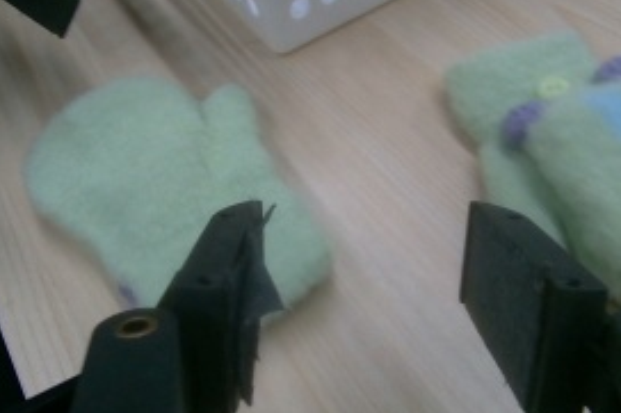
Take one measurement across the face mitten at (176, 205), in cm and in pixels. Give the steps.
Real size ≈ 6.4 cm
Edges: (94, 249), (268, 157)
Size in the image = √((268 − 94)² + (249 − 157)²) = 197 px
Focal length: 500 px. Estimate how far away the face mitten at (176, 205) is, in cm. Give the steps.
Distance = focal length × real size ÷ size in the image = 500 × 6.4 ÷ 197 = 16.2 cm
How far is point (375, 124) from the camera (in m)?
0.197
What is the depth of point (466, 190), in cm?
17.7
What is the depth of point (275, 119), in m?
0.204
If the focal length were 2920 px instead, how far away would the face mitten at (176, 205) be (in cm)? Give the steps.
Distance = focal length × real size ÷ size in the image = 2920 × 6.4 ÷ 197 = 94.9 cm
